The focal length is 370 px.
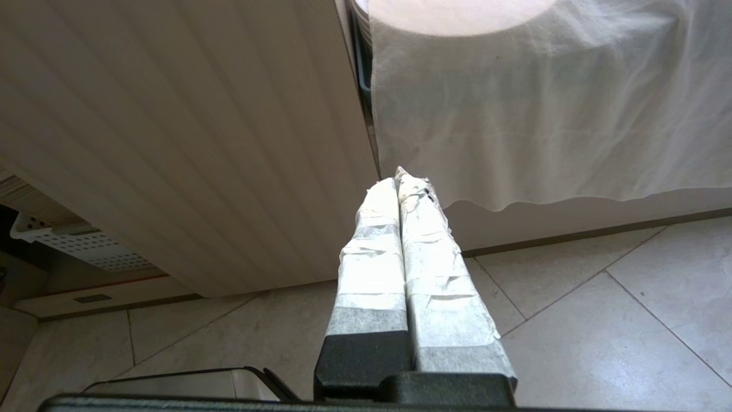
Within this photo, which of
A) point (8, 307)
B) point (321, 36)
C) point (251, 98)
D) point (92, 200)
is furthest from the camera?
point (8, 307)

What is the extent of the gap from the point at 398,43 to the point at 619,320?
23.23 inches

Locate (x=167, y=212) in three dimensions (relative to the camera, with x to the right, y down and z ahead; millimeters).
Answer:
(-272, 5, 495)

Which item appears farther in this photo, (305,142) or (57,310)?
(57,310)

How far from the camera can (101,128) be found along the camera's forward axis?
36.4cm

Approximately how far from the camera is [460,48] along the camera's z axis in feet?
1.171

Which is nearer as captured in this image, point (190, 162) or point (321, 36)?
point (321, 36)

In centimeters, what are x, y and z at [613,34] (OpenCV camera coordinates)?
(24.9, -17.5, 36.3)

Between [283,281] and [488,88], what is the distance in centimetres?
50.7

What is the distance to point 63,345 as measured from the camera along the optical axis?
31.42 inches

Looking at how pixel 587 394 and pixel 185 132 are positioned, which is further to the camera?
pixel 587 394

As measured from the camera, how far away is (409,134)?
422mm

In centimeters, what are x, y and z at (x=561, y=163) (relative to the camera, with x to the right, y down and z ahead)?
(25.4, -5.9, 47.4)

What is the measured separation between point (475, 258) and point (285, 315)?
40.0cm

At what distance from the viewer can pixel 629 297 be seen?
2.073 ft

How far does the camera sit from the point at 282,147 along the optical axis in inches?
16.13

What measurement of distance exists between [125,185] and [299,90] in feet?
0.872

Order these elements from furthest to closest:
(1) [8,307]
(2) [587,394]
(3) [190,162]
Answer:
(1) [8,307] > (2) [587,394] > (3) [190,162]

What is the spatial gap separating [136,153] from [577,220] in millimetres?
666

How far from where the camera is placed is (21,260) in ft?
2.502

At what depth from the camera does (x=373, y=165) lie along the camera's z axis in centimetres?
44.6

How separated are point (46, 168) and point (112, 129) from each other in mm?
116

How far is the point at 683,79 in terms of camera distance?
0.392m
